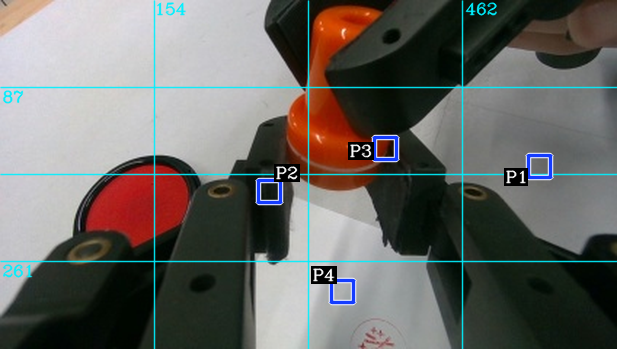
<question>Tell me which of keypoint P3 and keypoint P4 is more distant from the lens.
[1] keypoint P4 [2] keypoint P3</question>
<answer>[1]</answer>
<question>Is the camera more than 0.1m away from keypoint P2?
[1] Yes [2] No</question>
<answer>[2]</answer>
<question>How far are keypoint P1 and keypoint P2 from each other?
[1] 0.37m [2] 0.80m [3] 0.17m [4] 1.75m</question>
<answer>[3]</answer>
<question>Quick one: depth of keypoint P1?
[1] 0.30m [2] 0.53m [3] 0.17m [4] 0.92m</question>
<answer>[3]</answer>
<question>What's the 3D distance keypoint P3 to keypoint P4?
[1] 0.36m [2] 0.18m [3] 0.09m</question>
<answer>[3]</answer>
